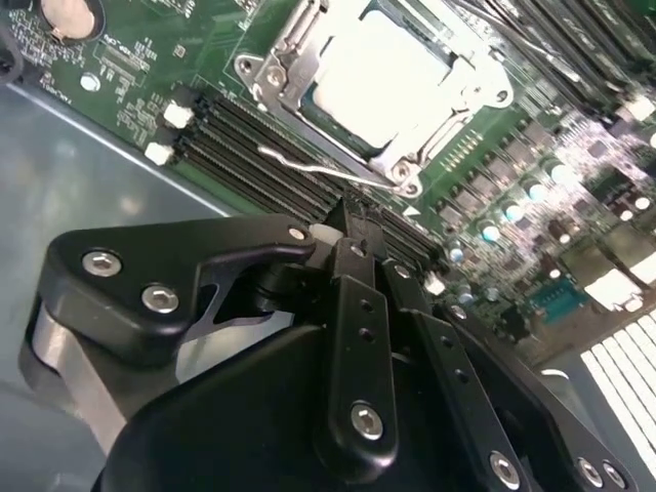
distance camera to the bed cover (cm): no bed cover in this image
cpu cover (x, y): column 275, row 73
